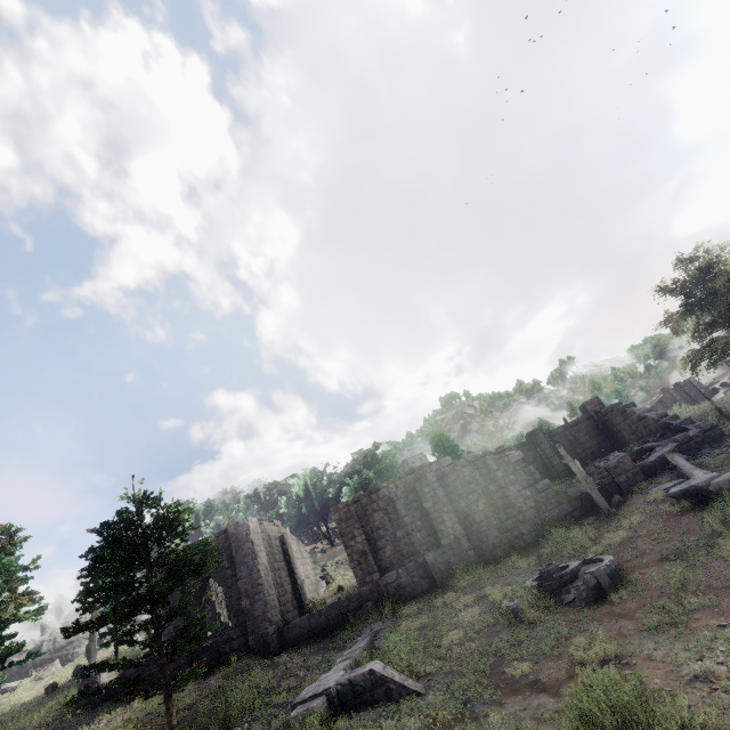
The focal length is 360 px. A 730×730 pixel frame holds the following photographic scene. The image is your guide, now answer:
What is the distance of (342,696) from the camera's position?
9906mm

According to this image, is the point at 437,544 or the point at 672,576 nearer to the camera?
the point at 672,576

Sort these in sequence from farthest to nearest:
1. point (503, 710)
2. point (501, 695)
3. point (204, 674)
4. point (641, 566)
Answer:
1. point (204, 674)
2. point (641, 566)
3. point (501, 695)
4. point (503, 710)

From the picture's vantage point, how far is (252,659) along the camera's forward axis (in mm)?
16891

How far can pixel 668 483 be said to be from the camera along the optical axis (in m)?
16.0

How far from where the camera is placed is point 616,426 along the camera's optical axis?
86.2ft

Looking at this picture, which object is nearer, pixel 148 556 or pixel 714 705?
pixel 714 705

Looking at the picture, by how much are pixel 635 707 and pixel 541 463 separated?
24.5 metres

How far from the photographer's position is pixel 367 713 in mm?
8984

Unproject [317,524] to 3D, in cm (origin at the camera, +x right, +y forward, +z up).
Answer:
(-764, 5894, -2569)

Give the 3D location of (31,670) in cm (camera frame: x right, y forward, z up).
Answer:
(-3613, 3953, -3305)

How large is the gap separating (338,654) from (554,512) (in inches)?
486

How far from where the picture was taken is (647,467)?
18.6 metres

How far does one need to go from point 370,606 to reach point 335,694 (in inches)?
374

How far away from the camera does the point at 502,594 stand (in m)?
13.8

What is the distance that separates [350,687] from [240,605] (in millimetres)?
12529

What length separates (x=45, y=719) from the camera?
18391 millimetres

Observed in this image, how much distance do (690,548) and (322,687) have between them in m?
11.6

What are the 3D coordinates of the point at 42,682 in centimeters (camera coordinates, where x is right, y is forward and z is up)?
(-3079, 3488, -3035)

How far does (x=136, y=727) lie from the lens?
1317 centimetres

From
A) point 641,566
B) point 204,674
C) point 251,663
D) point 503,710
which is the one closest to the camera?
point 503,710

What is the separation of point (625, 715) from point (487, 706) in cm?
333

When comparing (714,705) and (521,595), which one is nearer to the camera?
(714,705)
